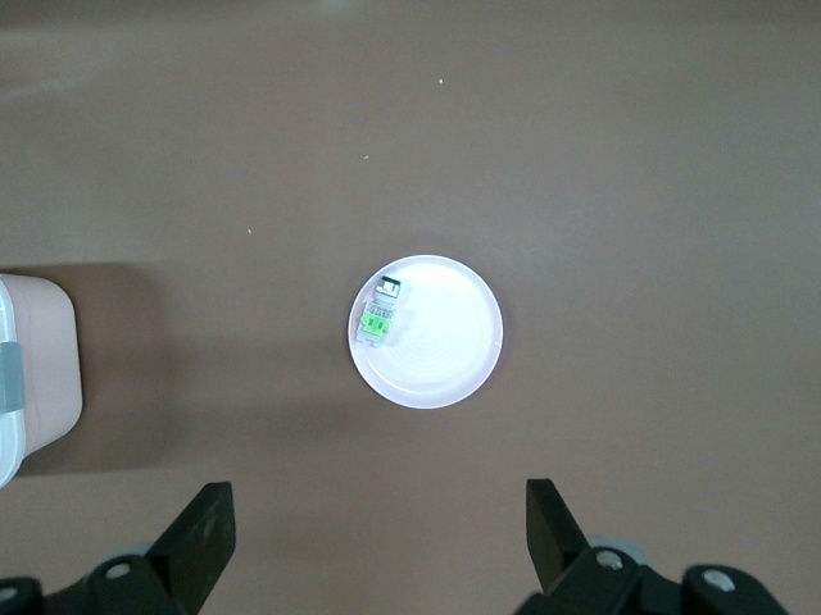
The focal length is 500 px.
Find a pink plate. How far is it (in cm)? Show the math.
Location: (436, 346)
Endpoints: (348, 332), (503, 332)
Size in the image = 503 - 348 = 155 px
Real size ~ 18.6 cm
Distance = focal length * real size / size in the image = 500 * 18.6 / 155 = 60.0 cm
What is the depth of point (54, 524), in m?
0.62
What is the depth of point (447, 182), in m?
0.60
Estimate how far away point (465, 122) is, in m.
0.60
